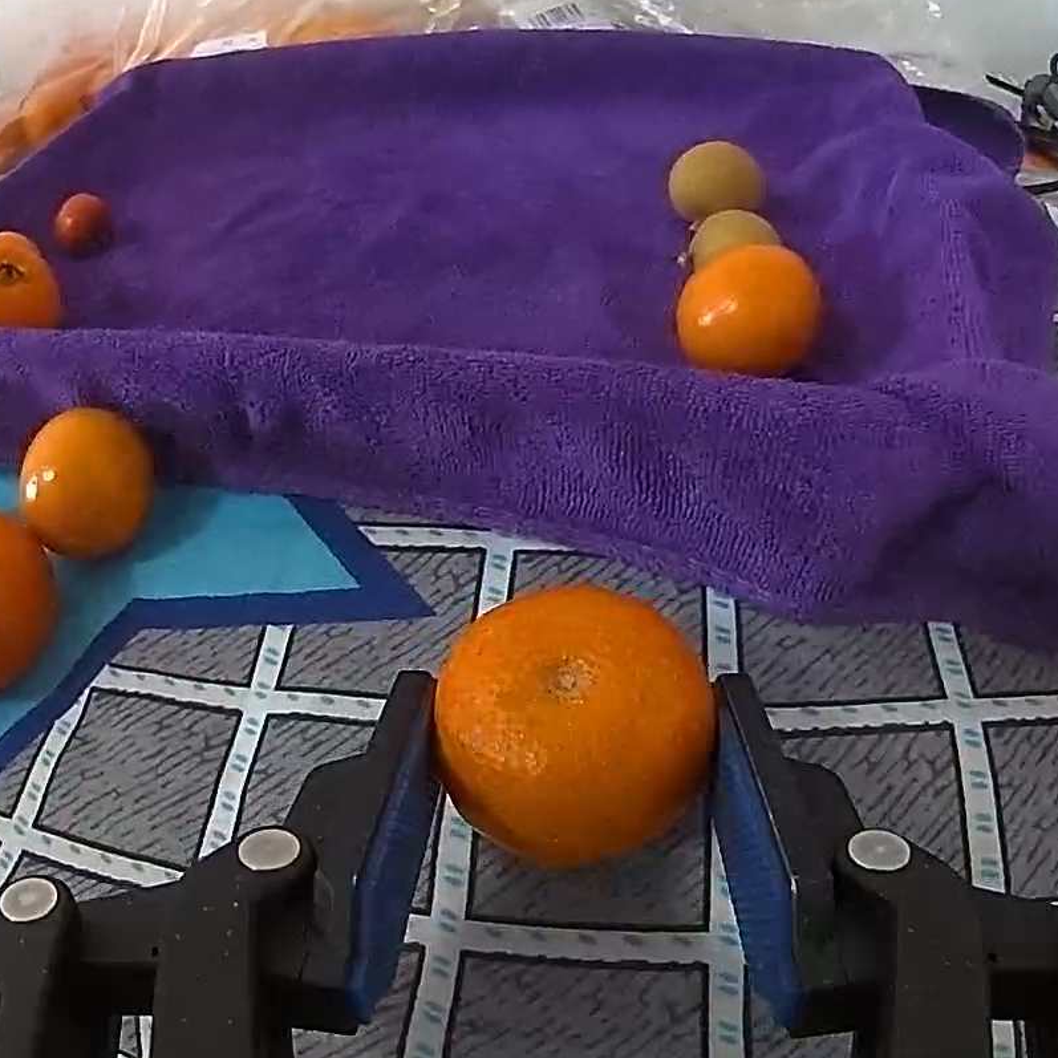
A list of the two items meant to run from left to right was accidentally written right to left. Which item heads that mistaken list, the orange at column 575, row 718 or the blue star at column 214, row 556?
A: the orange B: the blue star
A
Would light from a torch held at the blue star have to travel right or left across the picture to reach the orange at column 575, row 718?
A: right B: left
A
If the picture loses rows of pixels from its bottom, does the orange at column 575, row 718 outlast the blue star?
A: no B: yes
A
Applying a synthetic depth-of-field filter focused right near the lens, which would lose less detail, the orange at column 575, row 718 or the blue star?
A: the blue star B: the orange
B
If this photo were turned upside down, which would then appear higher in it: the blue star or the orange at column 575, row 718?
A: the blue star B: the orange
B
